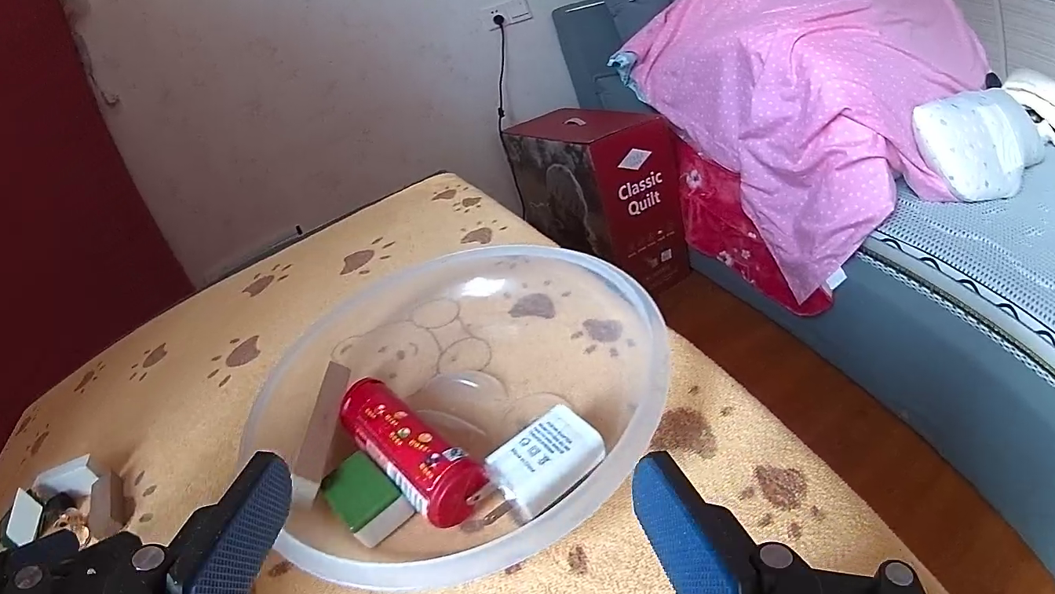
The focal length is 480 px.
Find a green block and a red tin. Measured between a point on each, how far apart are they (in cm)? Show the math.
Green block: pixel (364, 497), depth ≈ 20.3 cm
Red tin: pixel (411, 450), depth ≈ 20.1 cm
Difference in the image plane ≈ 3.2 cm
Depth difference = 20.3 - 20.1 = 0.2 cm
Distance = sqrt(difference in the image plane^2 + depth difference^2) = sqrt(3.2^2 + 0.2^2) = 3.2 cm
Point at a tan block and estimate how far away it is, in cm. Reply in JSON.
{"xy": [321, 438], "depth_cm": 22.8}
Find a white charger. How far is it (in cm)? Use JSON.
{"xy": [543, 458], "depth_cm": 18.8}
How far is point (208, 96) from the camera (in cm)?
129.9
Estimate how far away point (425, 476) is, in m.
0.19
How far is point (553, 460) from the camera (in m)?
0.18
